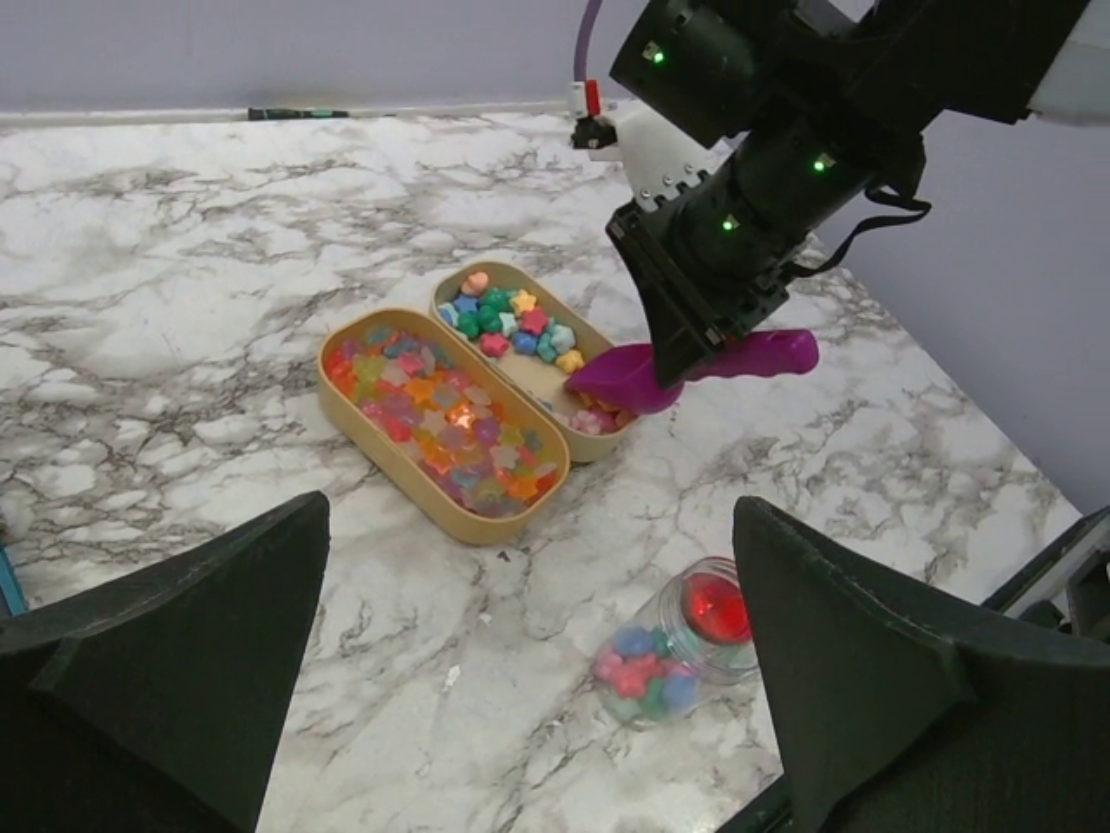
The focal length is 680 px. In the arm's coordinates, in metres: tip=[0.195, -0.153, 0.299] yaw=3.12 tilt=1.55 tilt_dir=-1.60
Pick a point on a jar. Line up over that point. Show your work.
Jar: at (684, 649)
Going straight down, the gripper lands at: (387, 778)
Error right in the picture ≈ 0.159 m
Error up in the picture ≈ 0.067 m
Picture right, in the arm's axes = (cos(yaw), sin(yaw)) = (cos(3.12), sin(3.12)) = (-1.000, 0.022)
Picture up, in the arm's axes = (-sin(yaw), cos(yaw)) = (-0.022, -1.000)
Move = error right × picture right + error up × picture up = 0.159 × (-1.000, 0.022) + 0.067 × (-0.022, -1.000) = (-0.160, -0.064) m
Target = tip + move = (0.195, -0.153) + (-0.160, -0.064) = (0.035, -0.217) m
Distance to move = √((-0.160)² + (-0.064)²) = 0.172 m
Already lined up (within 0.02 m)? 0.172 ≥ 0.02, so no
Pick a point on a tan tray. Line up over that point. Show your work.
Tan tray: at (453, 519)
Going straight down, the gripper lands at: (387, 778)
Error right in the picture ≈ 0.018 m
Error up in the picture ≈ 0.146 m
Picture right, in the arm's axes = (cos(yaw), sin(yaw)) = (cos(3.12), sin(3.12)) = (-1.000, 0.022)
Picture up, in the arm's axes = (-sin(yaw), cos(yaw)) = (-0.022, -1.000)
Move = error right × picture right + error up × picture up = 0.018 × (-1.000, 0.022) + 0.146 × (-0.022, -1.000) = (-0.021, -0.146) m
Target = tip + move = (0.195, -0.153) + (-0.021, -0.146) = (0.174, -0.299) m
Distance to move = √((-0.021)² + (-0.146)²) = 0.148 m
Already lined up (within 0.02 m)? 0.148 ≥ 0.02, so no
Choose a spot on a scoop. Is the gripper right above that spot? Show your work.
Scoop: at (618, 377)
Going straight down, the gripper lands at: (387, 778)
Error right in the picture ≈ 0.119 m
Error up in the picture ≈ 0.255 m
Picture right, in the arm's axes = (cos(yaw), sin(yaw)) = (cos(3.12), sin(3.12)) = (-1.000, 0.022)
Picture up, in the arm's axes = (-sin(yaw), cos(yaw)) = (-0.022, -1.000)
Move = error right × picture right + error up × picture up = 0.119 × (-1.000, 0.022) + 0.255 × (-0.022, -1.000) = (-0.125, -0.252) m
Target = tip + move = (0.195, -0.153) + (-0.125, -0.252) = (0.070, -0.405) m
Distance to move = √((-0.125)² + (-0.252)²) = 0.281 m
Lined up (within 0.02 m)? 0.281 ≥ 0.02, so no
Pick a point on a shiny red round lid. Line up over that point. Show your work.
Shiny red round lid: at (715, 608)
Going straight down, the gripper lands at: (387, 778)
Error right in the picture ≈ 0.173 m
Error up in the picture ≈ 0.089 m
Picture right, in the arm's axes = (cos(yaw), sin(yaw)) = (cos(3.12), sin(3.12)) = (-1.000, 0.022)
Picture up, in the arm's axes = (-sin(yaw), cos(yaw)) = (-0.022, -1.000)
Move = error right × picture right + error up × picture up = 0.173 × (-1.000, 0.022) + 0.089 × (-0.022, -1.000) = (-0.175, -0.085) m
Target = tip + move = (0.195, -0.153) + (-0.175, -0.085) = (0.020, -0.238) m
Distance to move = √((-0.175)² + (-0.085)²) = 0.195 m
Already lined up (within 0.02 m)? 0.195 ≥ 0.02, so no
